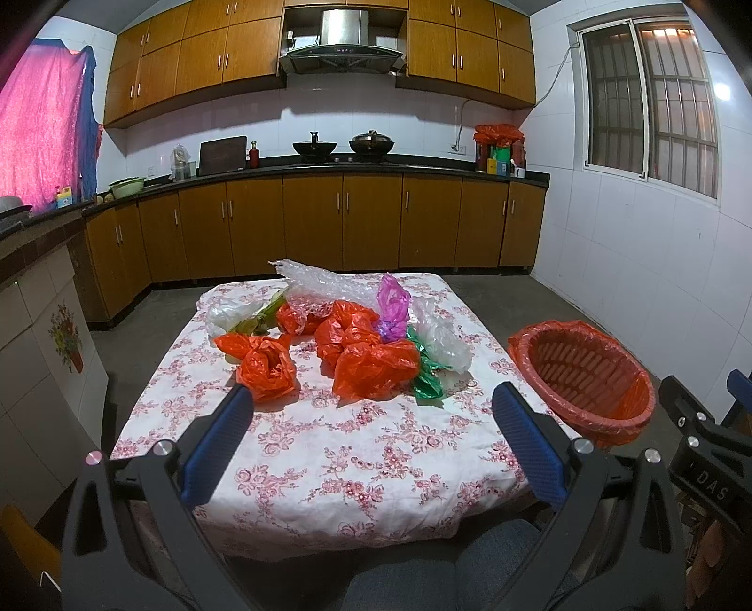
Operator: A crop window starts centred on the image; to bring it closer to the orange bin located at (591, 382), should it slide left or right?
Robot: right
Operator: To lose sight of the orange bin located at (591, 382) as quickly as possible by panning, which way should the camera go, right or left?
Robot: left
